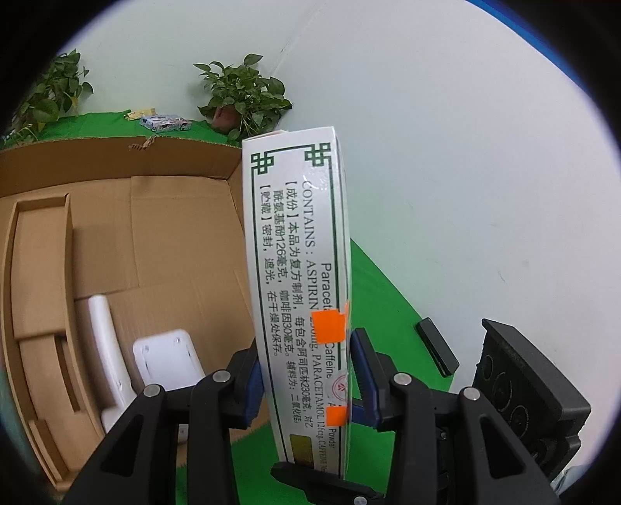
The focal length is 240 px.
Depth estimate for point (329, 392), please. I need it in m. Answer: Its depth is about 0.086 m.
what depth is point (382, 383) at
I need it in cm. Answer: Estimated at 7.3 cm.
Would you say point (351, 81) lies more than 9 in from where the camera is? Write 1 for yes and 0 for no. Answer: 1
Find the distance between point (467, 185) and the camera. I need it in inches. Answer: About 13.1 in from the camera.
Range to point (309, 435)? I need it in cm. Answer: Estimated at 9.1 cm.
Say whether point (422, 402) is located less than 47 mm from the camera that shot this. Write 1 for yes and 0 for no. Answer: 0
